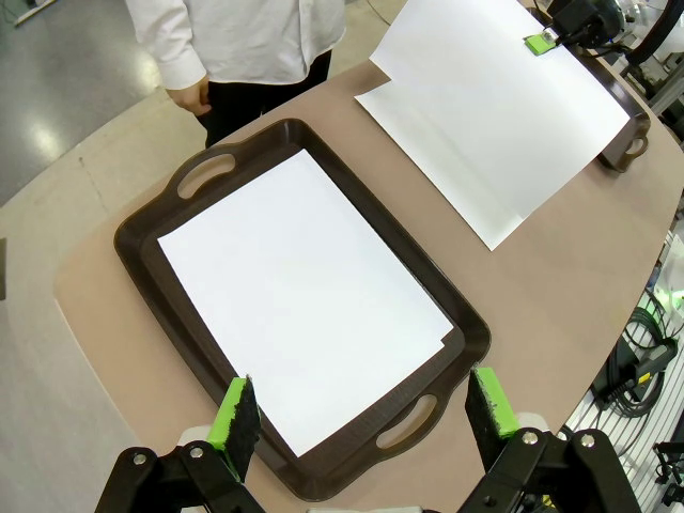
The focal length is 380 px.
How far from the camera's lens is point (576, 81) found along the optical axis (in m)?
0.334

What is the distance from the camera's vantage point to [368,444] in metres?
0.403

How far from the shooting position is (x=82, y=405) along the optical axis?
1047 mm

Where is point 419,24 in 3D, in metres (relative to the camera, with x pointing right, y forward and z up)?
(0.085, 0.382, 0.295)

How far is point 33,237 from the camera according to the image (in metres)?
1.154

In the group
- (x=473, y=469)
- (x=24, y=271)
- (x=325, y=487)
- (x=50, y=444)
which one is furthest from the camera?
(x=24, y=271)

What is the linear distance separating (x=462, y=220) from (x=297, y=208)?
219 millimetres

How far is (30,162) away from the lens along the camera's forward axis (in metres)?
1.223

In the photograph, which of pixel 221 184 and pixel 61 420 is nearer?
pixel 221 184

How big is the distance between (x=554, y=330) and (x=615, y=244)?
219mm

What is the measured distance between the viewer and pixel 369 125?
1.708 ft

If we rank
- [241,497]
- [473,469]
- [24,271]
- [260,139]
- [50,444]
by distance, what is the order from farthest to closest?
[24,271], [50,444], [260,139], [473,469], [241,497]

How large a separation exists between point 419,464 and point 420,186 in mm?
354

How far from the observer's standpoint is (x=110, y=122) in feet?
4.364

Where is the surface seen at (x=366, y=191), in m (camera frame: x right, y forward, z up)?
(0.023, 0.462, 0.101)

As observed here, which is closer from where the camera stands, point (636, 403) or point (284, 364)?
point (284, 364)

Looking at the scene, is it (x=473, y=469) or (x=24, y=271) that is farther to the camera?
(x=24, y=271)

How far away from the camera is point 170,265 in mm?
423

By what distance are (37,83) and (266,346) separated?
205.2 cm

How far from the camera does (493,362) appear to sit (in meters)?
0.453

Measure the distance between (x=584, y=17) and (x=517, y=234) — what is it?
0.310 meters

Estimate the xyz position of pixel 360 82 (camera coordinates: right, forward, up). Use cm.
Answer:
(2.1, 54.3, 29.5)

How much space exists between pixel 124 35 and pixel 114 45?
0.081 meters
